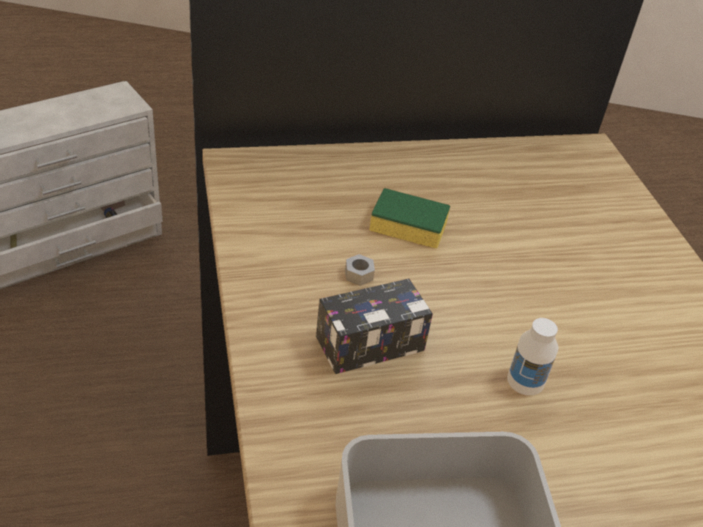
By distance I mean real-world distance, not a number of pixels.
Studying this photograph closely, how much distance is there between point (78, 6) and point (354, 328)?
3091 millimetres

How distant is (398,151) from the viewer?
55.86 inches

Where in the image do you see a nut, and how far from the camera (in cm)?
(359, 265), 118.0 cm

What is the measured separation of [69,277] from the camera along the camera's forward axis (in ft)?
7.910

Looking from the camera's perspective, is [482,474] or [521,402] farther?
[521,402]

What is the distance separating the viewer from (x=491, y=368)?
3.503ft

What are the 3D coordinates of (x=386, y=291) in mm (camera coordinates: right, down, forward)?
(44, 36, 1054)

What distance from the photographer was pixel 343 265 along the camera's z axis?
118.9 cm

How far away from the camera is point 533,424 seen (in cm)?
100.7

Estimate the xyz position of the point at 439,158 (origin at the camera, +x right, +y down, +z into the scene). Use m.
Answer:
(0.149, -0.179, 1.414)

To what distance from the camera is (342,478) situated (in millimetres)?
841

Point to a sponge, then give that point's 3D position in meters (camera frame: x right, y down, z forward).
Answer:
[409, 217], at (0.086, -0.068, 1.227)

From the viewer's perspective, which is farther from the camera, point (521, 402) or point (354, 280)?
point (354, 280)

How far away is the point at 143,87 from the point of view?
3.220 m

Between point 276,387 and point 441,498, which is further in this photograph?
point 276,387

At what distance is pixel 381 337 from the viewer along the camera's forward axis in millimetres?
1023

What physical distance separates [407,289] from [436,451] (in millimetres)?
237

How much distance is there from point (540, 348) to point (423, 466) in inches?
8.11

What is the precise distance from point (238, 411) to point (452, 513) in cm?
27.4
